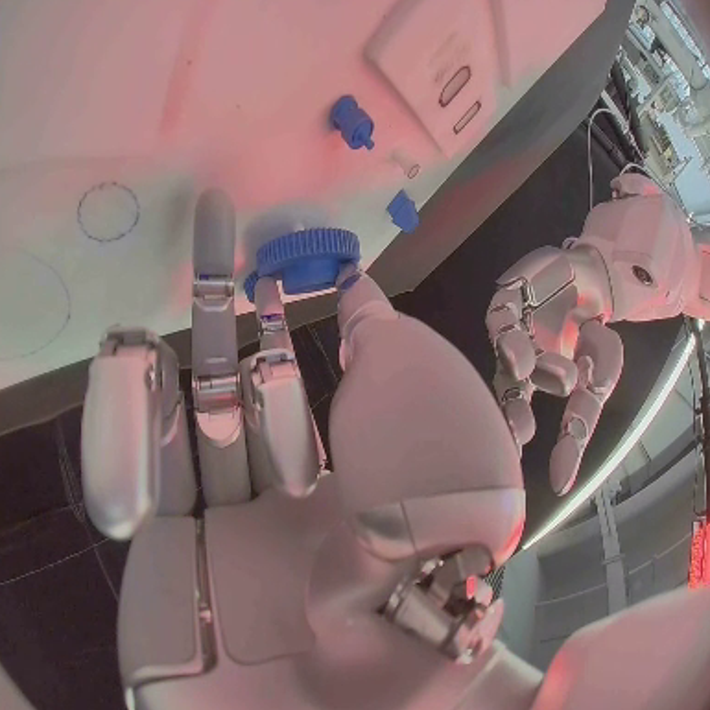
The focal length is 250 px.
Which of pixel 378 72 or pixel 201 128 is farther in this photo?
pixel 378 72

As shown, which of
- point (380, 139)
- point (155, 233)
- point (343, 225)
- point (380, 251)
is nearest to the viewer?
point (155, 233)

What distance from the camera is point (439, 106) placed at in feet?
0.348

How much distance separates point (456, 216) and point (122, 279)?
0.402 meters

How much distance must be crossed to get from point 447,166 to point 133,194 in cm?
22.6

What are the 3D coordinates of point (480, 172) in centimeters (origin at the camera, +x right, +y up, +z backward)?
(15.6, 17.3, -24.9)

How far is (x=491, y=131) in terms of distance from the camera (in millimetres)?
176

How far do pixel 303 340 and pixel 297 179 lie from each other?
0.796 meters

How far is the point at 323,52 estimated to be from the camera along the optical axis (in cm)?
6.0

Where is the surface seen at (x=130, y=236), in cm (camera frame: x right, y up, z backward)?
(-8.7, 3.6, -6.7)

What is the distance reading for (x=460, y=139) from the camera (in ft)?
0.481

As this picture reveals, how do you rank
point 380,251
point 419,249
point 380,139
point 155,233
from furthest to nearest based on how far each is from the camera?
point 419,249 → point 380,251 → point 380,139 → point 155,233

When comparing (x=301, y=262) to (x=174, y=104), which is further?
(x=301, y=262)

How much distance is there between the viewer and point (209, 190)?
79mm

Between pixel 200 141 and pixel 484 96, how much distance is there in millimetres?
168

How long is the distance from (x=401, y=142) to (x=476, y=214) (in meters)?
0.380

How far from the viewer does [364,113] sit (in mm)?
83

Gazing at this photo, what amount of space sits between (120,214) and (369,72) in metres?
0.108

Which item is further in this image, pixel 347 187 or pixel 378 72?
pixel 347 187

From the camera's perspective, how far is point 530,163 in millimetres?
348

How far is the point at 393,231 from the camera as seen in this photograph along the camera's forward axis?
240 mm

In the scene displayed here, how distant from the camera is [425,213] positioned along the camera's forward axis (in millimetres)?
253

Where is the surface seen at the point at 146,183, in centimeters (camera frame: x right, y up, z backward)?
(-7.1, 4.6, -5.7)
